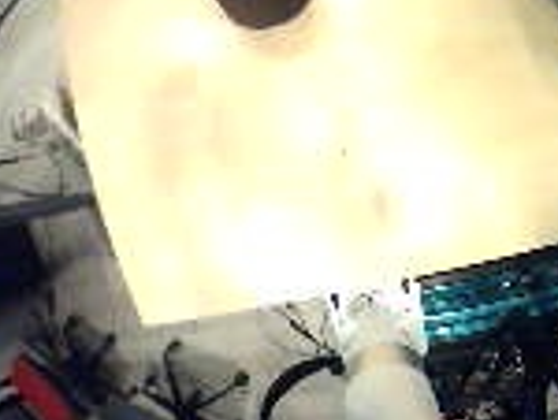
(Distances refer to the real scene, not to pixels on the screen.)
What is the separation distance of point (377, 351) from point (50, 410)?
1622mm

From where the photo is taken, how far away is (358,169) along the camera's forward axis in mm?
336

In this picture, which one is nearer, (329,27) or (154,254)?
(329,27)

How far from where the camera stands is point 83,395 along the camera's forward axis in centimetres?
131.7

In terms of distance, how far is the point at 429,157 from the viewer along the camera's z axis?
317 millimetres

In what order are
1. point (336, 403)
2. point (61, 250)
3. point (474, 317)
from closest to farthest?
point (474, 317) < point (336, 403) < point (61, 250)

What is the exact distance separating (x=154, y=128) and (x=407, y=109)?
0.34 m

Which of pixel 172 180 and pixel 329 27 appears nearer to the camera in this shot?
pixel 329 27

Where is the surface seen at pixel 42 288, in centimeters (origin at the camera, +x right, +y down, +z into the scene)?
(-166.8, 46.3, 151.4)

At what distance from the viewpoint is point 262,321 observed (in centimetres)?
119.6

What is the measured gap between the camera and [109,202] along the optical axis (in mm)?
415

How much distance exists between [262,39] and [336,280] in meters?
0.33

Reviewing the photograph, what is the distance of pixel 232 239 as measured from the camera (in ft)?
1.24

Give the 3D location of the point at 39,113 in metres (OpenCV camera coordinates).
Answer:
(-0.993, -0.473, 0.935)

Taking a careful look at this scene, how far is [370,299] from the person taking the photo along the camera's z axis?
37.6cm

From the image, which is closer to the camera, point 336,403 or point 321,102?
point 321,102

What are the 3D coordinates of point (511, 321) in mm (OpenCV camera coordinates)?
(376, 155, 341)

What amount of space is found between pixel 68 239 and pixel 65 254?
11.5 cm

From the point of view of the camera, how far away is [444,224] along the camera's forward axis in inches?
12.55

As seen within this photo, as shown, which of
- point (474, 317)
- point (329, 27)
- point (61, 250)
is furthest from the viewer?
point (61, 250)

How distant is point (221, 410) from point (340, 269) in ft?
4.83

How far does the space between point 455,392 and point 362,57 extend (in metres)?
0.56

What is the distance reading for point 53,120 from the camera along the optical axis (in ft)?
2.92
